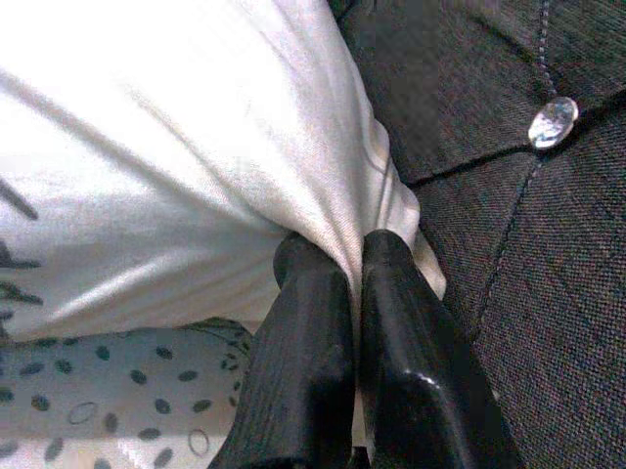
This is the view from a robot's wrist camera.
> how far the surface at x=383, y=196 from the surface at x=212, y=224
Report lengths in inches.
around 2.8in
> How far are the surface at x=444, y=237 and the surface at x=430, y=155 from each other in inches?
around 1.7in
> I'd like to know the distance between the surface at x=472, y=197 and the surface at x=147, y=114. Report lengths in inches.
around 5.0in
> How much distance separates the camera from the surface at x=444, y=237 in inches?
around 6.9in
